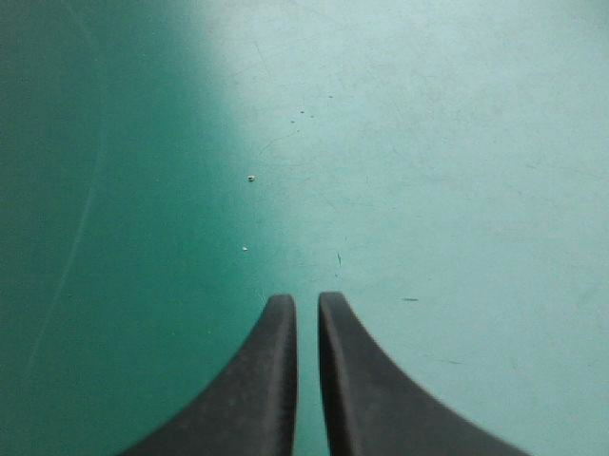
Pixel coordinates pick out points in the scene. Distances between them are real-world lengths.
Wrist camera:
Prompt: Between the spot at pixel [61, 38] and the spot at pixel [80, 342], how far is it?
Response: 328 mm

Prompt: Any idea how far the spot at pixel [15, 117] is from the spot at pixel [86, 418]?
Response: 272 mm

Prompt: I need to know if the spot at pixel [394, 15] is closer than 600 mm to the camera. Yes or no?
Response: yes

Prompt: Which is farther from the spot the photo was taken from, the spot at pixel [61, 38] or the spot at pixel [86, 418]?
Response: the spot at pixel [61, 38]

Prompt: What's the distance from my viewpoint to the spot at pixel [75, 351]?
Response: 269 mm

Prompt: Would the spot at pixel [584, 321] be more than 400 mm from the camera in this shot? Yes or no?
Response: no

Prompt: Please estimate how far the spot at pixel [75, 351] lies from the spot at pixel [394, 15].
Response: 364 mm

